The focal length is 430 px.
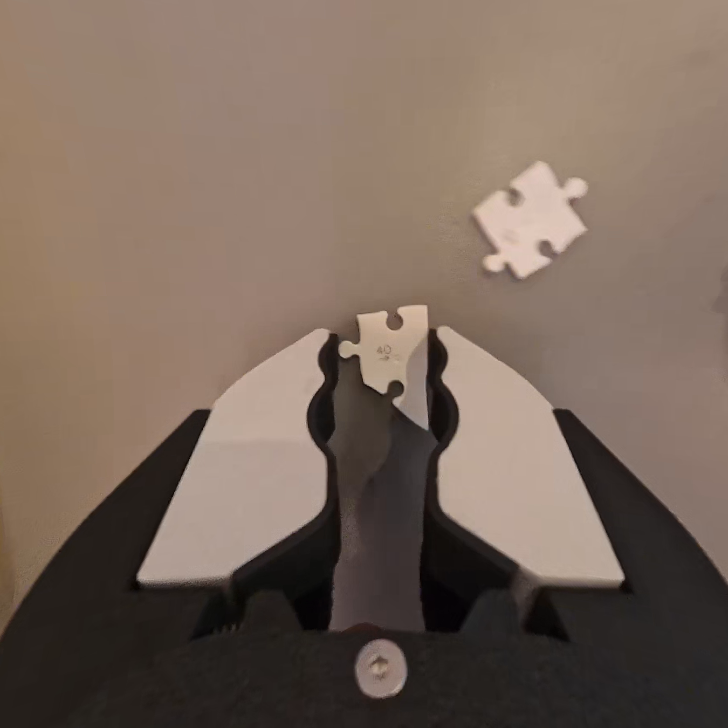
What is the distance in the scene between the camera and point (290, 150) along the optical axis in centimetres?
14.4

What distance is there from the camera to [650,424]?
14.3cm

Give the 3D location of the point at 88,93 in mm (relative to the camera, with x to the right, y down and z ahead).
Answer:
(-89, -87, 147)

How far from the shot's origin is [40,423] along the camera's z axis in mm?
154

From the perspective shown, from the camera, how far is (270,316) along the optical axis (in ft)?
0.486

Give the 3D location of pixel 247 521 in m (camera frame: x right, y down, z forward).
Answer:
(-0.018, 0.025, 0.071)

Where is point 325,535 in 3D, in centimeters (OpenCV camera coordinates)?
(-0.6, 2.8, 7.1)

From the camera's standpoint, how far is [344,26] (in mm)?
141

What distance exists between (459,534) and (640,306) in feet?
0.383

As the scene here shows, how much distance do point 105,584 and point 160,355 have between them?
0.099 meters

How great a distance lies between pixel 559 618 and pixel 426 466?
0.093 meters

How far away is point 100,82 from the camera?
0.479 feet

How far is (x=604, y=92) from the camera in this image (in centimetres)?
13.7

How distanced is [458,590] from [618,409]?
0.102 m

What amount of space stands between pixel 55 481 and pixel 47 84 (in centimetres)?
13.1

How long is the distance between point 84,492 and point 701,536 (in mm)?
214

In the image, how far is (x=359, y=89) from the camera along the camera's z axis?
14.2 centimetres

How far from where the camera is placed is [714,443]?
14.2 cm
